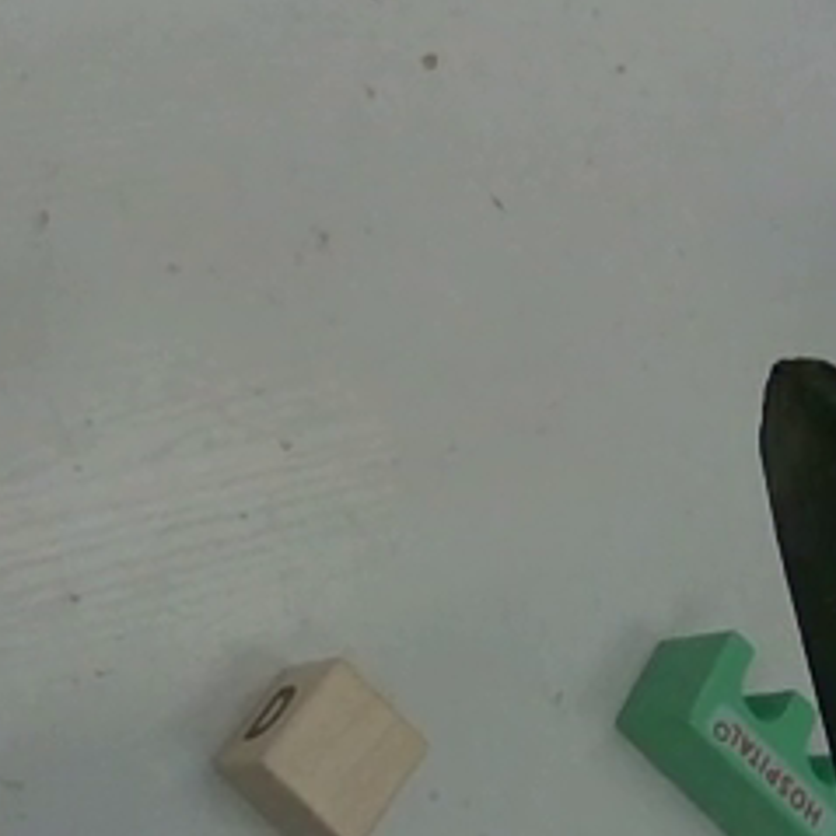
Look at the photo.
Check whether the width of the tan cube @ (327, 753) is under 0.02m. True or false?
False.

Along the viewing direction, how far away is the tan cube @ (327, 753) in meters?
0.295m.

